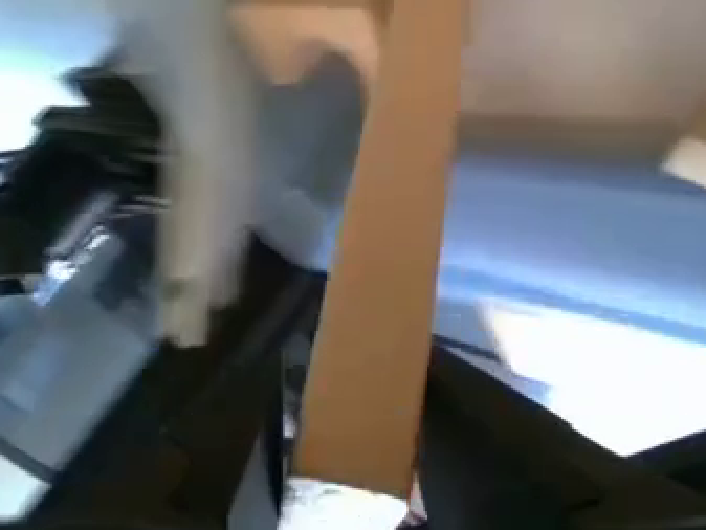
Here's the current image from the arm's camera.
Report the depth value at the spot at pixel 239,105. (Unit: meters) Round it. It's 0.22 m away.
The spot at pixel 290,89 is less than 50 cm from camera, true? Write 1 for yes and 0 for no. 1
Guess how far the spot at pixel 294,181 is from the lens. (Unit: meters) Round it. Its depth is about 0.24 m.
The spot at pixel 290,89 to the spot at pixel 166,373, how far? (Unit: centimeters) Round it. Roughly 11 cm in a straight line.
